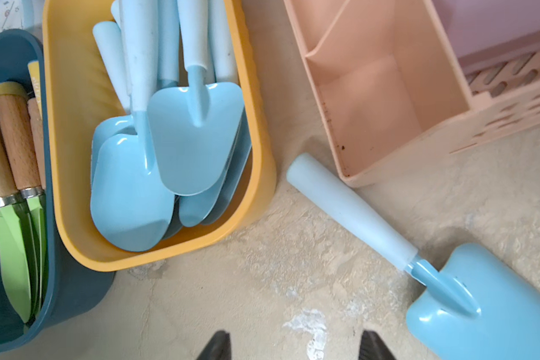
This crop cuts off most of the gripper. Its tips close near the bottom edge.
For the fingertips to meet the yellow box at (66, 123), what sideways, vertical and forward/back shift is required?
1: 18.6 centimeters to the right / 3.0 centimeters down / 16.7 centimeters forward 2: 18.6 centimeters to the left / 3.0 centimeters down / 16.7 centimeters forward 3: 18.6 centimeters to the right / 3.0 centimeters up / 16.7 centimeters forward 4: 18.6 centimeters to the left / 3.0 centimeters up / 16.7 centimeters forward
4
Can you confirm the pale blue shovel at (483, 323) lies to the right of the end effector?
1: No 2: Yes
2
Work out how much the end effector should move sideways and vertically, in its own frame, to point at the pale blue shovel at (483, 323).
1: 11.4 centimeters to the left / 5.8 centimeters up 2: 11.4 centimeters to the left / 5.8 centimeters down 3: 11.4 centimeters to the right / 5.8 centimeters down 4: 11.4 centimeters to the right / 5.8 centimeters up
3
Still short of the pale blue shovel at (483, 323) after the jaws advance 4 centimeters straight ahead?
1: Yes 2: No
1
